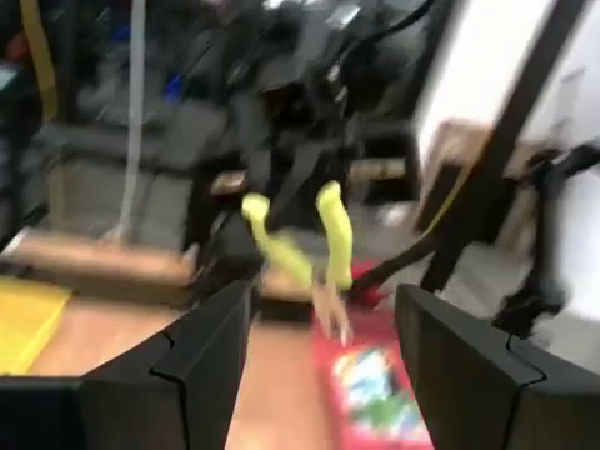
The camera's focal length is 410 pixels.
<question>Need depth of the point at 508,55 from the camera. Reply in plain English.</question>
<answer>Measured from the camera, the point at 508,55 is 318.5 cm away.</answer>
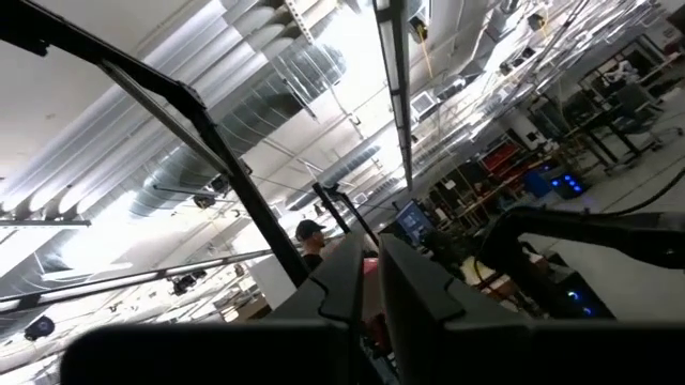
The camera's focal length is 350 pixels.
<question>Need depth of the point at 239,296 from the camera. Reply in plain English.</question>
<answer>Measured from the camera, the point at 239,296 is 498.8 cm away.</answer>
